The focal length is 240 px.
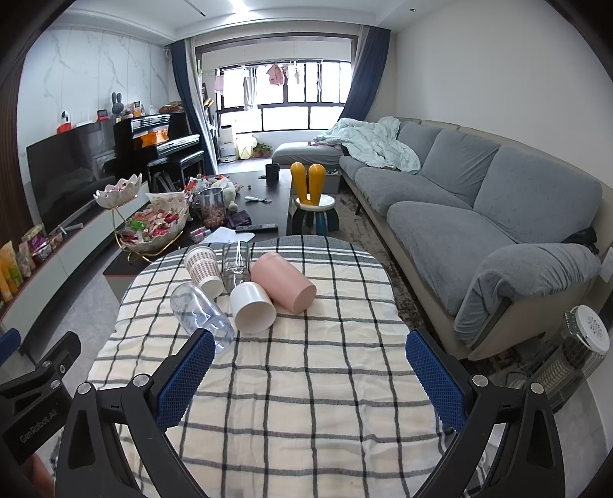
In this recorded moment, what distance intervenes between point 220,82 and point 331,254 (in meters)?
4.278

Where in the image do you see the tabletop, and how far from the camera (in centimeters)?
(307, 402), 27.0 centimeters

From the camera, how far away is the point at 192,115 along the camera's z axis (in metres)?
2.575

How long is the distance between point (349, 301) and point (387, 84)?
11.318 ft

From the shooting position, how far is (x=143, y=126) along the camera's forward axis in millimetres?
1770

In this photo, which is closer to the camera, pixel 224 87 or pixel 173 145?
pixel 173 145

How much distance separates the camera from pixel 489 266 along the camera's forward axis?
1.400 ft

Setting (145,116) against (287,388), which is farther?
(145,116)

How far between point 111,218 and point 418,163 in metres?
2.615

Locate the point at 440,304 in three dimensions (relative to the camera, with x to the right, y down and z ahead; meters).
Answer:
(0.447, 0.141, 0.719)

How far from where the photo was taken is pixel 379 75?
2393mm

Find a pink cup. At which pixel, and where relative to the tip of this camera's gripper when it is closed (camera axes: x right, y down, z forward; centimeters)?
(284, 282), offset (-4.4, -0.6, 25.2)

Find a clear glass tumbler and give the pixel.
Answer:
(235, 264)

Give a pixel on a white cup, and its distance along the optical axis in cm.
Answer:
(253, 308), 34.0 cm

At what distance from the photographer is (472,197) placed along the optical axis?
119.1 cm

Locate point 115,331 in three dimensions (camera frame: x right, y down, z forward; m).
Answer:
(-0.382, 0.135, 0.333)

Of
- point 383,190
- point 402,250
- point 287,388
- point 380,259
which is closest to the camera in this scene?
point 287,388

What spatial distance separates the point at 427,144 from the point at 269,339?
2.066m

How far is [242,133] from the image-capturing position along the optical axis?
4103 millimetres

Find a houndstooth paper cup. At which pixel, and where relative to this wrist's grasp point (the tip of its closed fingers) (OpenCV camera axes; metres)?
[203, 270], offset (-0.200, -0.023, 0.281)

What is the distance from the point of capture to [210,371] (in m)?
0.299

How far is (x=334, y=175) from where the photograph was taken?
88.78 inches

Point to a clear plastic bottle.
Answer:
(201, 312)
